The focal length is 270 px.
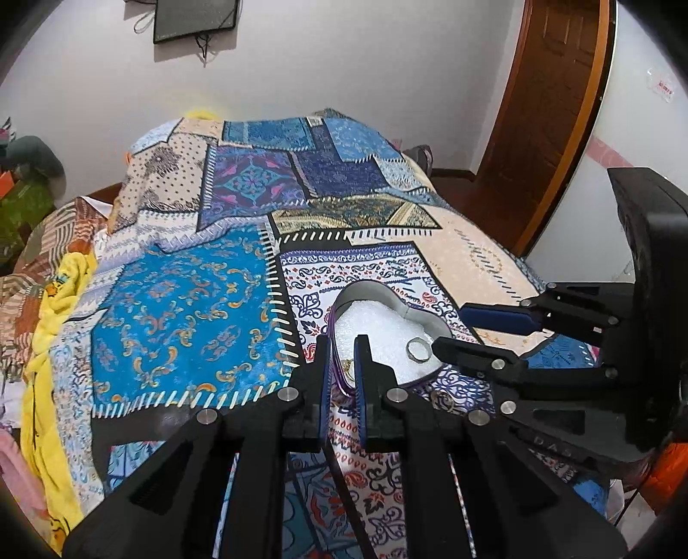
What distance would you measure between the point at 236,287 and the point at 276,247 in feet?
0.207

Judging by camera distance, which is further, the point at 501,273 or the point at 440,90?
the point at 440,90

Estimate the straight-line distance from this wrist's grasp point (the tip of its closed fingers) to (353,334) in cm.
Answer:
6.8

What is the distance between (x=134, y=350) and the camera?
0.172m

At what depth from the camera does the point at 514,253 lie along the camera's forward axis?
1159 mm

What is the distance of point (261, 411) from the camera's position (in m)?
0.070

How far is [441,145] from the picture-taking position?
1.717 meters

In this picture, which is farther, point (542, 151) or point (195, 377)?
point (542, 151)

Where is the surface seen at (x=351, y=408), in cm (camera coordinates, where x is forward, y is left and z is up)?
(17.6, -0.5, -9.6)

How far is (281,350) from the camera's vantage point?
199 mm

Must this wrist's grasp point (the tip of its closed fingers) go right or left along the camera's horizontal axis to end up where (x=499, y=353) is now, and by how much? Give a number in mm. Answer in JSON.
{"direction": "right", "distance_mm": 81}

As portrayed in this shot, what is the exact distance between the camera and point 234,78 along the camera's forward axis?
0.933 m

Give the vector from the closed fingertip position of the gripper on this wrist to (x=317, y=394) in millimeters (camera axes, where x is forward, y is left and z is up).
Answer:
(-50, 9, -4)

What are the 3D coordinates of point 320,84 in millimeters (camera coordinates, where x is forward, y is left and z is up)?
(1125, 126, 1021)

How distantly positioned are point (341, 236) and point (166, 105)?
129.6 cm

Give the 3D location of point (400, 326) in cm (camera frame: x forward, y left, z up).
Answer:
(21.0, -4.5, -4.0)

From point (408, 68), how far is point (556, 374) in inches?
67.44

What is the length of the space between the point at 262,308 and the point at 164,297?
0.338 ft

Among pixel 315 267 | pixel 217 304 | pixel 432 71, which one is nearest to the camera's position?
pixel 217 304

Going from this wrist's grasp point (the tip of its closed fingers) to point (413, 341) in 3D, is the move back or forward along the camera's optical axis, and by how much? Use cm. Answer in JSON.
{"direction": "forward", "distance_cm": 6.7}

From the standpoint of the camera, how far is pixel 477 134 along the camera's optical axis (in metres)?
1.733

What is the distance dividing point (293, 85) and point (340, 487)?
149.3 cm

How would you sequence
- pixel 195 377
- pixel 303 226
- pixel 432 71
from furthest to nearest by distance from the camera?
pixel 432 71, pixel 303 226, pixel 195 377

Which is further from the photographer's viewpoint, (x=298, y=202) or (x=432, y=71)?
(x=432, y=71)

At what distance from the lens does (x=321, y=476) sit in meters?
0.142

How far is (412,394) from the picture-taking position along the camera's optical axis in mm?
77

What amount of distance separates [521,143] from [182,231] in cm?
204.3
